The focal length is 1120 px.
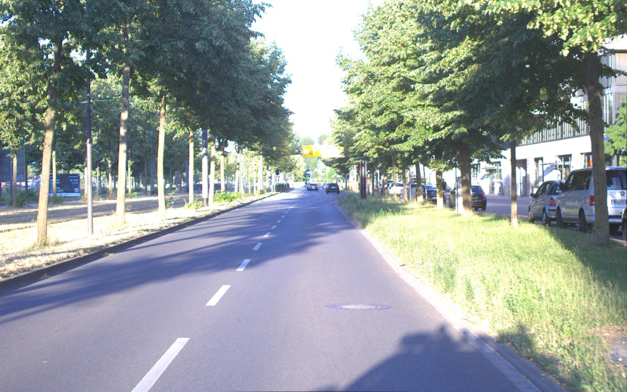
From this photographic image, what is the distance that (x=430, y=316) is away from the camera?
43.2 feet

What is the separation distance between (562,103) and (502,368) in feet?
53.9

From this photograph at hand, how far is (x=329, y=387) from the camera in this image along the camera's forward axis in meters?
8.45

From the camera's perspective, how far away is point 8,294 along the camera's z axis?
604 inches

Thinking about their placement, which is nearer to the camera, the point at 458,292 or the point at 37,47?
the point at 458,292

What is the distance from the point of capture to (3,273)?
1610cm

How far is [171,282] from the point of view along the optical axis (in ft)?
57.5

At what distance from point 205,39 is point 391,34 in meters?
11.2

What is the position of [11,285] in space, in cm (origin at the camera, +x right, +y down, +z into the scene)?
(-422, 130, 1573)

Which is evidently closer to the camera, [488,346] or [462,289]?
[488,346]

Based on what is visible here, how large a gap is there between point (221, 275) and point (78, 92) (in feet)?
27.5

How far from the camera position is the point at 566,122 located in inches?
1023

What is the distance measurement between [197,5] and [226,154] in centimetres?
3112

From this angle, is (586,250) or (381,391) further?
(586,250)

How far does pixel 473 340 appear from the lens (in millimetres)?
11144

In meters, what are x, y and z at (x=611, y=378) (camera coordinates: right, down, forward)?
(2.19, 1.35, 8.15)

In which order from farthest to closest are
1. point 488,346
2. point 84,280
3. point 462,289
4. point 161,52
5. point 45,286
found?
point 161,52
point 84,280
point 45,286
point 462,289
point 488,346

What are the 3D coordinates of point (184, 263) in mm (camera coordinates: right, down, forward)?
(-2423, 1351, 21414)

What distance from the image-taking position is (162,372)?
9085mm

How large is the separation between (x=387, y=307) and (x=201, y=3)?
20.6 metres

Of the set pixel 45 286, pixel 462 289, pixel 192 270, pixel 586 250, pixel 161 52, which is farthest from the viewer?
pixel 161 52

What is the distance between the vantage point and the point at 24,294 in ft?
50.4

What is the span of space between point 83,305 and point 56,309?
551 millimetres
